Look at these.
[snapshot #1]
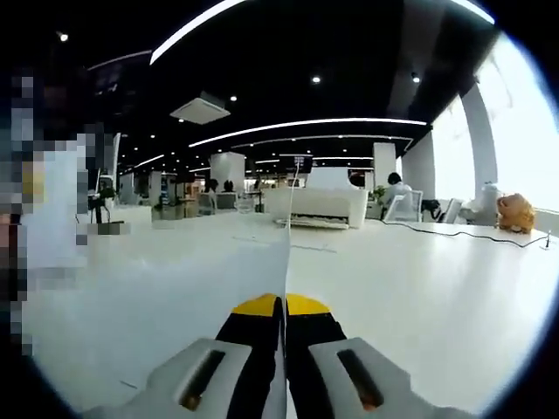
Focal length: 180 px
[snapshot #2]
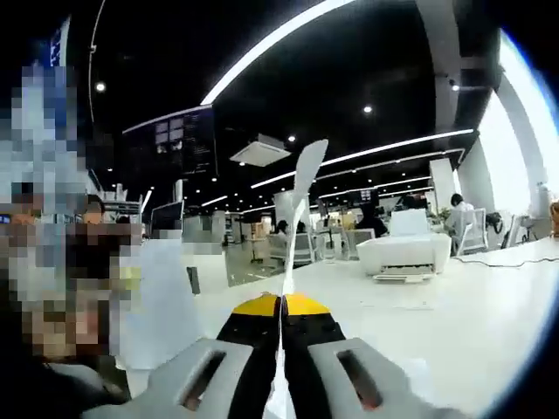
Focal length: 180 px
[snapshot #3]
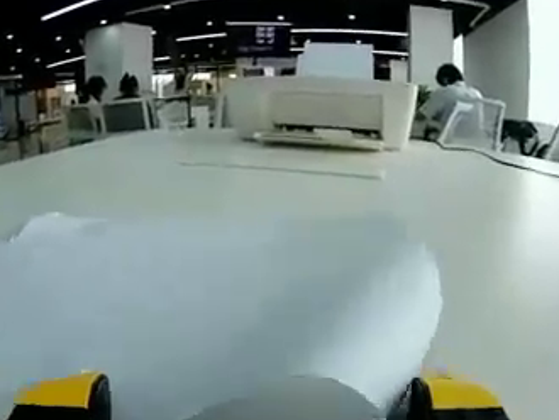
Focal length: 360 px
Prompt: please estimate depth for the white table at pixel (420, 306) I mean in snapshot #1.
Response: 153 millimetres

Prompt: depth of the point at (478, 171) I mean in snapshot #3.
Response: 561 millimetres

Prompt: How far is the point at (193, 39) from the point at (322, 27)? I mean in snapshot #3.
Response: 2244 millimetres

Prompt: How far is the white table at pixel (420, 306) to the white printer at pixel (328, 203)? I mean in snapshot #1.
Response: 575 millimetres

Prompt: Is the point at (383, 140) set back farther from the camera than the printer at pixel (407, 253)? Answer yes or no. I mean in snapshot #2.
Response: yes

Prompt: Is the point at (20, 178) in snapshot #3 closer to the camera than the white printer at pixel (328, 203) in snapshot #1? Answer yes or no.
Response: yes

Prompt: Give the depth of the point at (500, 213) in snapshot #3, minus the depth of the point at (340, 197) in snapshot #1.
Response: -347 millimetres

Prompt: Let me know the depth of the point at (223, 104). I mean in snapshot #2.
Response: 2418 millimetres

